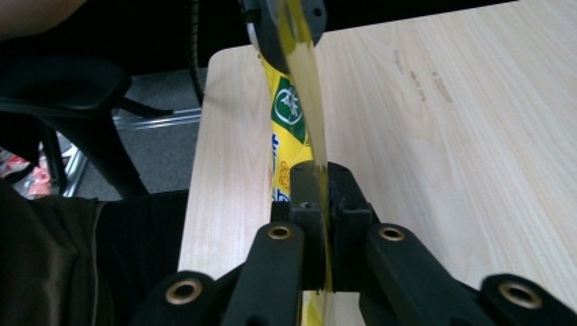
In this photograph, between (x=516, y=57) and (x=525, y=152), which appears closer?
(x=525, y=152)

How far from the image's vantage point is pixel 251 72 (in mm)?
402

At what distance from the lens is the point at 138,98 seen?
1.41 meters

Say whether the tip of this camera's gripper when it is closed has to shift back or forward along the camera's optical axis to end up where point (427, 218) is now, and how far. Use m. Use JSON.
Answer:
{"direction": "forward", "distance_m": 0.145}

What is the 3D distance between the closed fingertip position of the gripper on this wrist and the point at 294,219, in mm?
38

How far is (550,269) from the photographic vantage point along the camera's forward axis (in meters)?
0.22

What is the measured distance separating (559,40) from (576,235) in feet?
0.84

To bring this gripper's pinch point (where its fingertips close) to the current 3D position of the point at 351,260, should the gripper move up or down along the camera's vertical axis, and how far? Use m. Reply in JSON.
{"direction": "down", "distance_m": 0.019}

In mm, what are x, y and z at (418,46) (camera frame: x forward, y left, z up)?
(382, -169, 151)

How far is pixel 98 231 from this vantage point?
374 millimetres

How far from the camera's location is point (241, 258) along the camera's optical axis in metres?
0.26

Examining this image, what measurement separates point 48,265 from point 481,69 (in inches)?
20.89

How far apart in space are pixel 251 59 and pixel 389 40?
0.631 feet

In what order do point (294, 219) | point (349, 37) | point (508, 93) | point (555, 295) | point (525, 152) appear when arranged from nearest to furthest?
1. point (294, 219)
2. point (555, 295)
3. point (525, 152)
4. point (508, 93)
5. point (349, 37)

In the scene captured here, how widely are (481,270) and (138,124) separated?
53.46 inches

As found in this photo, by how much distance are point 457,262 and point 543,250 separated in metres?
0.07

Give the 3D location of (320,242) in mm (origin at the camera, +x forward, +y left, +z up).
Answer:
(76, -8, -21)

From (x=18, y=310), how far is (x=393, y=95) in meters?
0.44

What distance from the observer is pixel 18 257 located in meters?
0.31

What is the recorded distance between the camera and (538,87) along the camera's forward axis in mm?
316

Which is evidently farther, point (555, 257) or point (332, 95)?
point (332, 95)

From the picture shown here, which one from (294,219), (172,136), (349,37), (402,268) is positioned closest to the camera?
(402,268)

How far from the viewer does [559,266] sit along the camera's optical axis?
0.22m

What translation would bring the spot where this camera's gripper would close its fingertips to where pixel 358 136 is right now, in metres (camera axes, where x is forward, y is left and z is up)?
(0.205, -0.067, 0.035)

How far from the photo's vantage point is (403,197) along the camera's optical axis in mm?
271

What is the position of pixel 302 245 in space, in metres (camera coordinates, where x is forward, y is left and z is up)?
(0.065, -0.003, -0.018)
